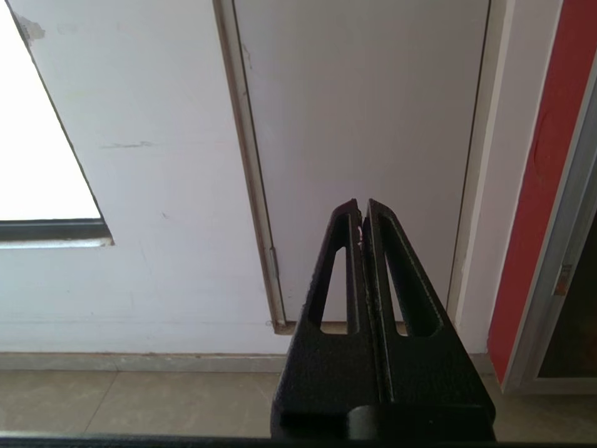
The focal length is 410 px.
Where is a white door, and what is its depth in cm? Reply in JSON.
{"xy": [362, 125], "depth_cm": 94.1}
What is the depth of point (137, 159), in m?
1.00
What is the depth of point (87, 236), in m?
1.20
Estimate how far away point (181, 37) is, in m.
0.83
